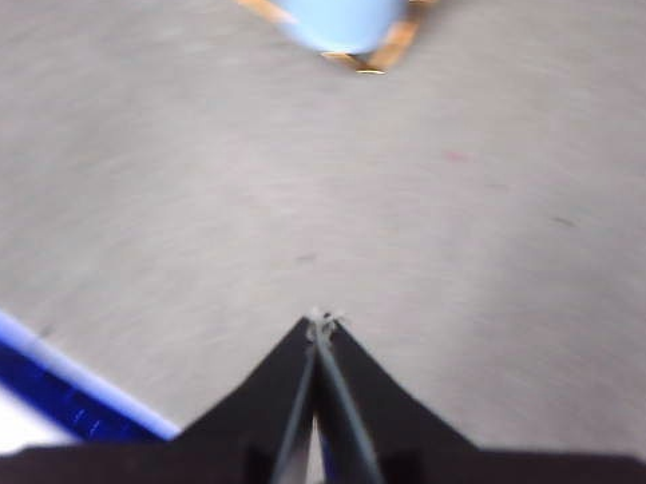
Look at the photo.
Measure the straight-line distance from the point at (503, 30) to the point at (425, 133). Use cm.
12.0 cm

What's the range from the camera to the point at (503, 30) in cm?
47.9 cm

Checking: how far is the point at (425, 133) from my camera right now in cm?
44.1 cm

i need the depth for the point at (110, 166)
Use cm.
39.9 cm

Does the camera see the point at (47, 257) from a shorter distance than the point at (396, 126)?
Yes

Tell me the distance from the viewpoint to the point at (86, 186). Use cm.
39.3 cm

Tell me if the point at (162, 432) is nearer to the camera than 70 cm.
Yes

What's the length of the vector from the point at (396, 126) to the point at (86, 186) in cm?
21.9 cm

